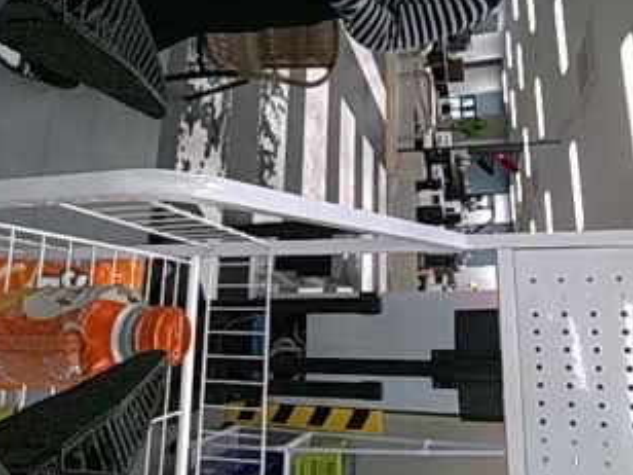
| more remote of the surface at [114, 330] and the surface at [173, 126] | the surface at [173, 126] |
| orange bottle pixel | [50, 344] |
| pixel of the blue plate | not in the image |
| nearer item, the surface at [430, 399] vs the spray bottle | not visible |
| camera depth of the surface at [576, 270] | 0.40 m |
